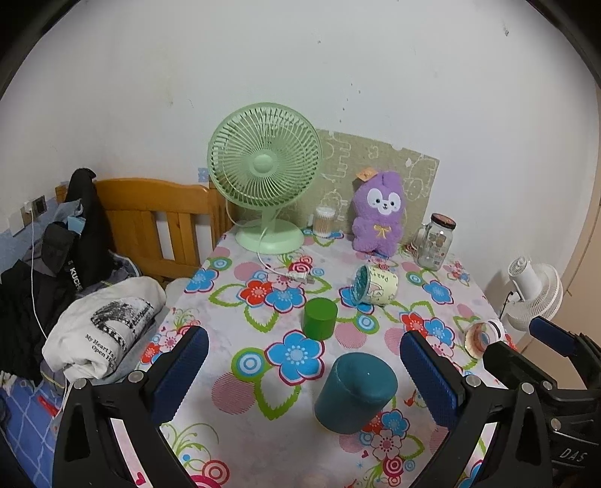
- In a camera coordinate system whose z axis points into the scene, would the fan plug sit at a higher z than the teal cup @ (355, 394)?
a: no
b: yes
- b: yes
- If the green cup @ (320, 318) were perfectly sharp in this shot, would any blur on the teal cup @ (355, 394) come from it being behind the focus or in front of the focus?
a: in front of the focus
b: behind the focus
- a: in front of the focus
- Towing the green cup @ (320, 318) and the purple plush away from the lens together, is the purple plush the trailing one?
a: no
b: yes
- a: no
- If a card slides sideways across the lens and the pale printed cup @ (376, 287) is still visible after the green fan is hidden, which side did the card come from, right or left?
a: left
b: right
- a: left
